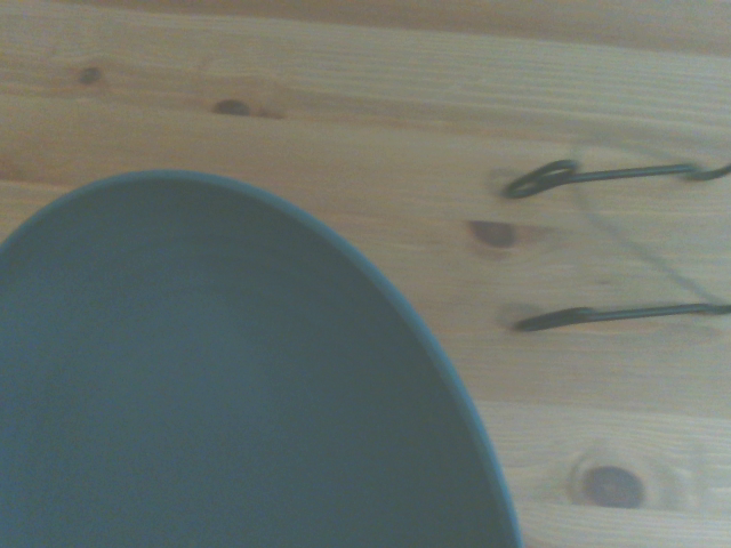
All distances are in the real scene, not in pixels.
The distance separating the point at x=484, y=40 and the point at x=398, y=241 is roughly 4.9in.
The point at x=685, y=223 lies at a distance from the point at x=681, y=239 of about 0.4in.
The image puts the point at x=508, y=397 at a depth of 13.2in.
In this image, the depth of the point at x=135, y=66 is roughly 14.6in.
